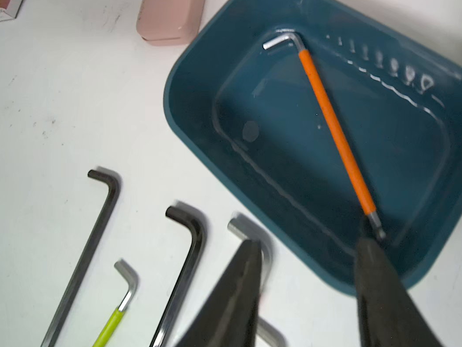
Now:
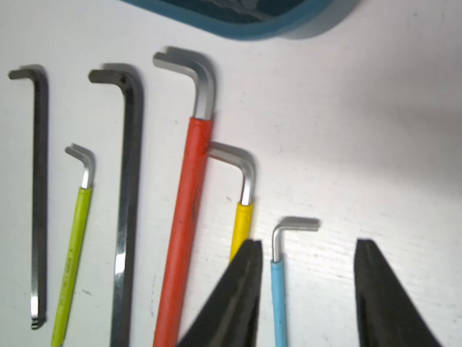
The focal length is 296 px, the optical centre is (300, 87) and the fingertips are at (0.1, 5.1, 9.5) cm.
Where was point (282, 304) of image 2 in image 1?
out of view
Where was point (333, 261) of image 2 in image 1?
out of view
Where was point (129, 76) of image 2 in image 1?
[201, 225]
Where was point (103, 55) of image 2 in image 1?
[180, 194]
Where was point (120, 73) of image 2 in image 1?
[194, 219]
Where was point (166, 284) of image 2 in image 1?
out of view
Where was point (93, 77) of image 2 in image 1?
[171, 213]
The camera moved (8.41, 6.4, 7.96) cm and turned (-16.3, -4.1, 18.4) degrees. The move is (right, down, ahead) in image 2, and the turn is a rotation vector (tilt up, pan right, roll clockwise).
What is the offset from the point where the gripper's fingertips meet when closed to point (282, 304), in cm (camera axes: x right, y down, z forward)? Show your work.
Same point in image 1: out of view, so can't triangulate
Estimated depth: about 17.4 cm
Right of the camera: about -1.1 cm
Down from the camera: about 11.9 cm
Offset = (right, down, depth) - fingertips = (-1.1, 11.9, 17.4) - (0.1, 5.1, 9.5) = (-1.2, 6.8, 7.9) cm
Between the fingers? no
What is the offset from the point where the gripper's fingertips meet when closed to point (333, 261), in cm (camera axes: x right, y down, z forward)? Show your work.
Same point in image 1: out of view, so can't triangulate
Estimated depth: about 16.8 cm
Right of the camera: about 1.9 cm
Down from the camera: about 9.2 cm
Offset = (right, down, depth) - fingertips = (1.9, 9.2, 16.8) - (0.1, 5.1, 9.5) = (1.8, 4.1, 7.3) cm
Between the fingers? no
